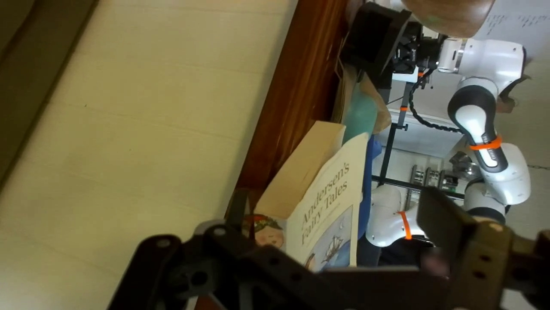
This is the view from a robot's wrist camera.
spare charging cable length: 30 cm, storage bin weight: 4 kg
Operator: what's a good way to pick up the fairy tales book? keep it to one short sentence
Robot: grip it gently across its thickness so the cover and pages don't bend.
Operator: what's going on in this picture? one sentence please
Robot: a sideways view past dark gripper parts shows a copy of andersen's fairy tales by a brown wooden edge, with a pale floor on one side and a white robot arm with orange bands on the other.
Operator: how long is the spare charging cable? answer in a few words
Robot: 30 cm
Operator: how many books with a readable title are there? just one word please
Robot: one
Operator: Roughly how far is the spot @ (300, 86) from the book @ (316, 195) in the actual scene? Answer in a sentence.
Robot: It's about 10.3cm.
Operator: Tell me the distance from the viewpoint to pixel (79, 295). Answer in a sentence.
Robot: Pixel (79, 295) sits about 33.4cm away.
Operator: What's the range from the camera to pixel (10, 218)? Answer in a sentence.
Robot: The depth is 39.1cm.
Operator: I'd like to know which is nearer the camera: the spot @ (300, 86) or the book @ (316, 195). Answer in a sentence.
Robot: The book is closer.
